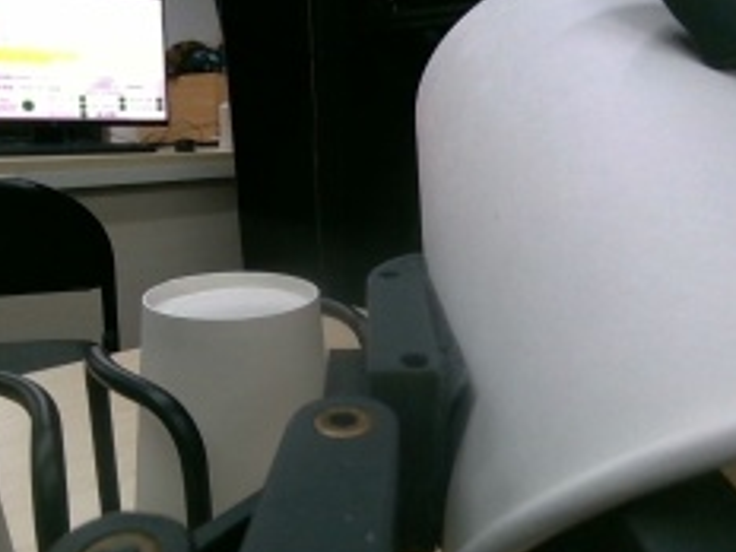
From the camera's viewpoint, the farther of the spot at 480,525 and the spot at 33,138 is the spot at 33,138.
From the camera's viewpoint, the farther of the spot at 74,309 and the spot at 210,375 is the spot at 74,309.
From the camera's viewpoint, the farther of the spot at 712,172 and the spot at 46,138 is the spot at 46,138.
